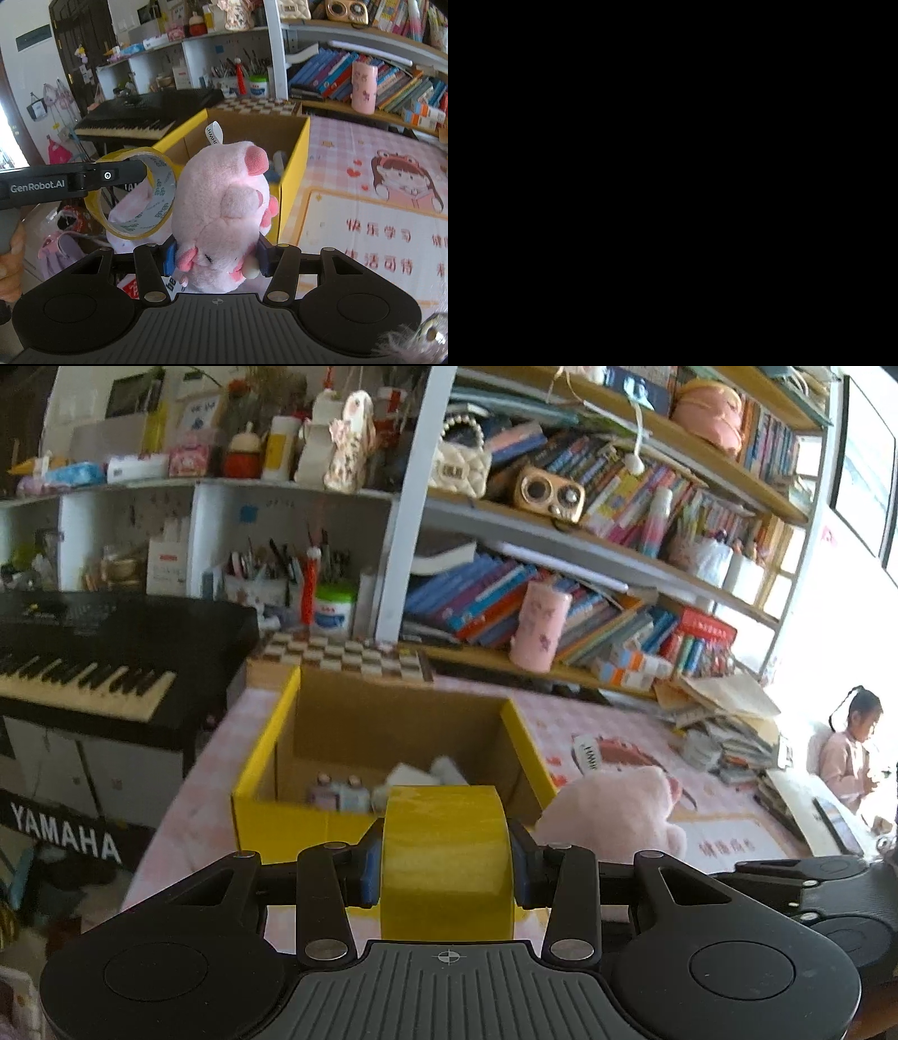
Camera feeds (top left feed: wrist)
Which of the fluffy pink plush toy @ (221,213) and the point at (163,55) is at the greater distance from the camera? the point at (163,55)
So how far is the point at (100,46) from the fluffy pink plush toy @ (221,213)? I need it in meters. 1.844m
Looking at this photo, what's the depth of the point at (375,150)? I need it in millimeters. 425mm
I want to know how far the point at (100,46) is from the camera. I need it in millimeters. 1208mm
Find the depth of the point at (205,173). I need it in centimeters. 11.3cm
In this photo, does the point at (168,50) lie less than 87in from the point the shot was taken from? yes
